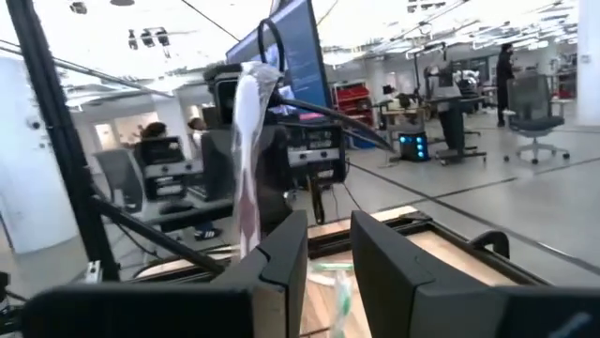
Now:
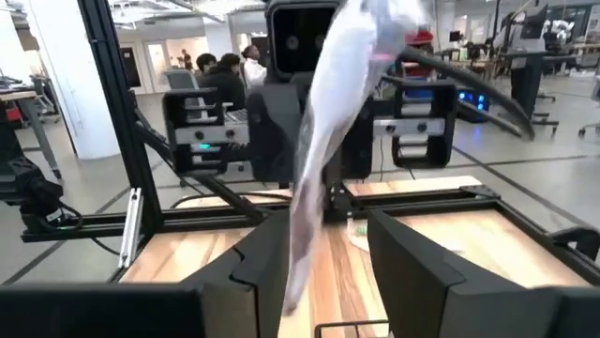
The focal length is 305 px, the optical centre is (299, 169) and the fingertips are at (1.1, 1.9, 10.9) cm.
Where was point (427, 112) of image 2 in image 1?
[328, 144]
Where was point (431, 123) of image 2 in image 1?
[330, 151]
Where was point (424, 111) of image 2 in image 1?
[326, 144]
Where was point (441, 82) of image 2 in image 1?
[332, 123]
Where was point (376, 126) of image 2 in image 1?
[291, 154]
